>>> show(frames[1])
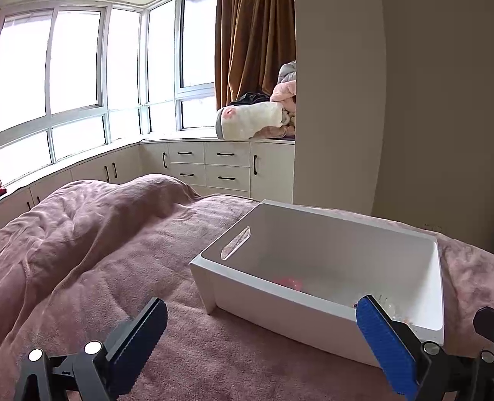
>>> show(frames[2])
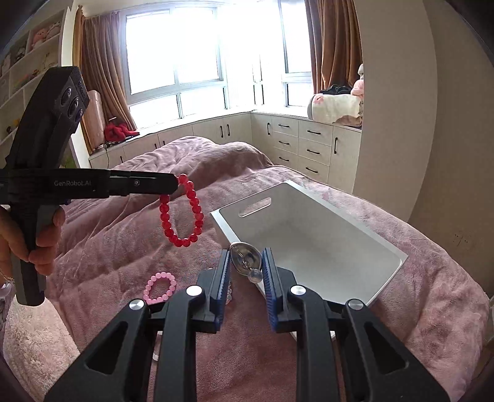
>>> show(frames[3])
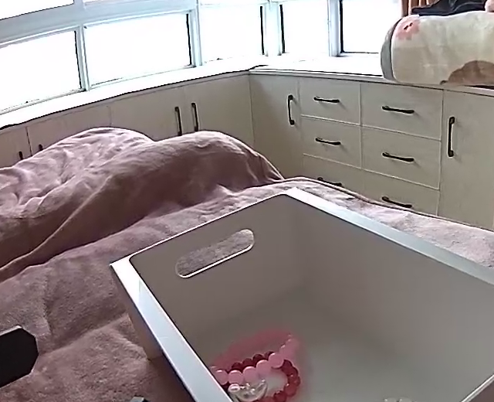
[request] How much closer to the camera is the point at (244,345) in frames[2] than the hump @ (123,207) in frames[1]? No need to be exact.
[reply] 0.30m.
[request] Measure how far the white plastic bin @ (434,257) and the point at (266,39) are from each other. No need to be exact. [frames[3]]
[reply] Roughly 2.96m.
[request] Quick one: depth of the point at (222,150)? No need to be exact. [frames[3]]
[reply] Roughly 0.81m.
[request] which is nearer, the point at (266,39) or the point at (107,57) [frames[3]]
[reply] The point at (107,57).
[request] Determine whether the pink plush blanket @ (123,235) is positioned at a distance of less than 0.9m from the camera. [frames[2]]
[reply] Yes.
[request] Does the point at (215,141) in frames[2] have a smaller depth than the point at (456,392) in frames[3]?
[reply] No.
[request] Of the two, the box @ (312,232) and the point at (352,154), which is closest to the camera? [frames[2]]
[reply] The box @ (312,232).
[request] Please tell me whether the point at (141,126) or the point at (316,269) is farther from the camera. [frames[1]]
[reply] The point at (141,126).
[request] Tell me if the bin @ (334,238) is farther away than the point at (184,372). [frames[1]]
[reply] Yes.
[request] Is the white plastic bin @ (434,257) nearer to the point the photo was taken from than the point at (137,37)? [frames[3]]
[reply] Yes.
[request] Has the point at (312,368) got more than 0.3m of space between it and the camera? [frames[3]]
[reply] Yes.
